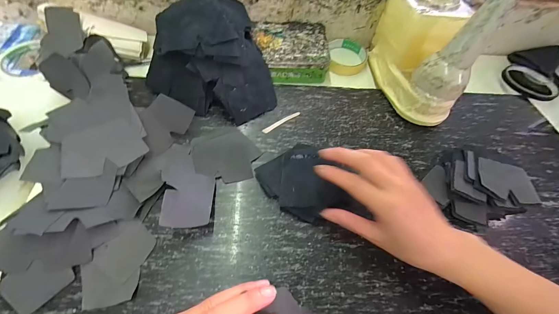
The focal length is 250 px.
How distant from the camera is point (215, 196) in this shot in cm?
31.5

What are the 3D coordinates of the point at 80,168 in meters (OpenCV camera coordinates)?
(-0.227, 0.013, 0.286)

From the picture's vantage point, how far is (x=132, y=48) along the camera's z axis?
1.415 ft

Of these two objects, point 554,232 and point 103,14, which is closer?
point 554,232

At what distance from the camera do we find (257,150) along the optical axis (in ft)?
1.153

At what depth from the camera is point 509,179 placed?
32.7 cm

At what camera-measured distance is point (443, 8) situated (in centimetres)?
34.4

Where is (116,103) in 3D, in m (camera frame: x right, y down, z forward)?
(-0.205, -0.067, 0.314)

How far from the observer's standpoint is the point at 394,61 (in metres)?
0.391

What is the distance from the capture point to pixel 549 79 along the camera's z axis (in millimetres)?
452

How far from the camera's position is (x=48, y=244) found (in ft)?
0.840

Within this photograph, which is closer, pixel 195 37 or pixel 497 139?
pixel 195 37

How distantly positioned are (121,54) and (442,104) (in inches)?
20.16

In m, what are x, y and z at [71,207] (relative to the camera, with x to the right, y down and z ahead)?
(-0.224, 0.054, 0.270)

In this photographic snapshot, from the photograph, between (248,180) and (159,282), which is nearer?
(159,282)

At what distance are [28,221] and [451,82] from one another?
0.514 meters

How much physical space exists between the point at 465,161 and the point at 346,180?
199 millimetres

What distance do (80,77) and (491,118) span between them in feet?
2.021

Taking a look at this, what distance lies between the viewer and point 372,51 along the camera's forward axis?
46.1cm

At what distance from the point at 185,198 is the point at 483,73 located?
0.557 m

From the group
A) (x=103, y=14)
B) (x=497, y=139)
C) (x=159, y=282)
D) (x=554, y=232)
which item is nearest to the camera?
(x=159, y=282)

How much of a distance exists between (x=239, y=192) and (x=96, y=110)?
0.201m

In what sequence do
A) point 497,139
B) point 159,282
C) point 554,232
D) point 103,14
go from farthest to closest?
point 103,14 → point 497,139 → point 554,232 → point 159,282
